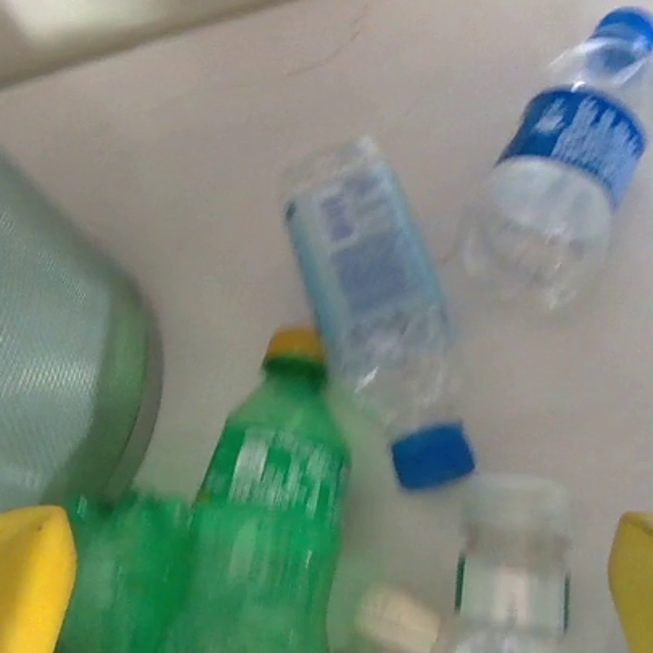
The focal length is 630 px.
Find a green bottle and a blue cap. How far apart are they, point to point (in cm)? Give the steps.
Green bottle: pixel (271, 492), depth ~ 23.2 cm
Blue cap: pixel (431, 455), depth ~ 24.5 cm
Offset in the image plane ~ 6.2 cm
Depth offset = 24.5 - 23.2 = 1.3 cm
Straight-line distance = sqrt(offset in the image plane**2 + depth offset**2) = sqrt(6.2**2 + 1.3**2) = 6.3 cm
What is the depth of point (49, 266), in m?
0.261
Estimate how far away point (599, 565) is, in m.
0.246
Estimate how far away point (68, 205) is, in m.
0.417
